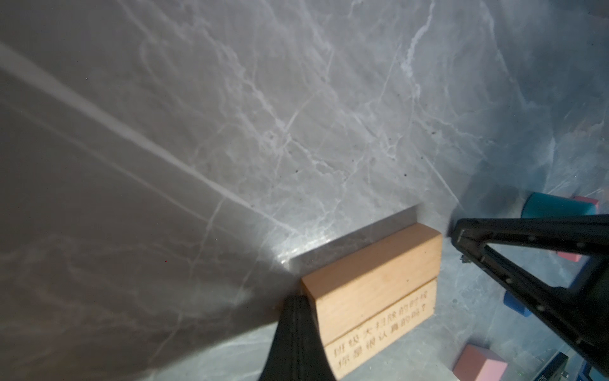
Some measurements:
**Question:** What distance is the spot at (328, 341) from the camera at (centimetres)?
**Answer:** Roughly 9.2 cm from the viewpoint.

**Question:** Depth check: which is nearer the camera, the spot at (365, 230) or the spot at (449, 255)?
**Answer:** I'd say the spot at (365, 230).

**Question:** distance camera the spot at (439, 83)
Report lengths in centimetres.
**Answer:** Roughly 10.5 cm from the viewpoint.

**Question:** Give the depth of the spot at (421, 145) relative to the camera. Report lengths in centimetres.
**Answer:** Approximately 10.9 cm.

